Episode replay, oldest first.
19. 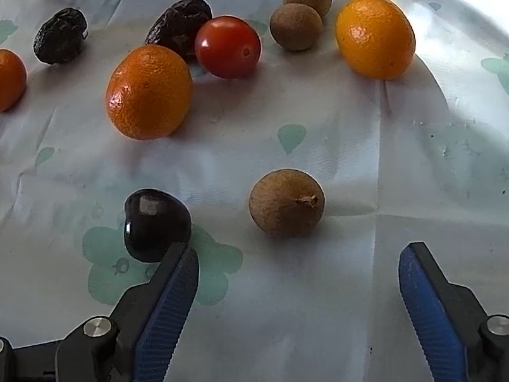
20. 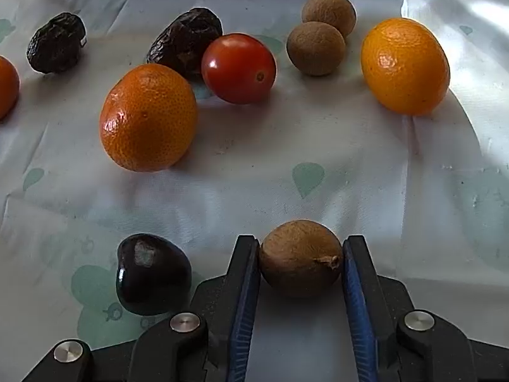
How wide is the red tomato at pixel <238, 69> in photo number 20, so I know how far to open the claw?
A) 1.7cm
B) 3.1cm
B)
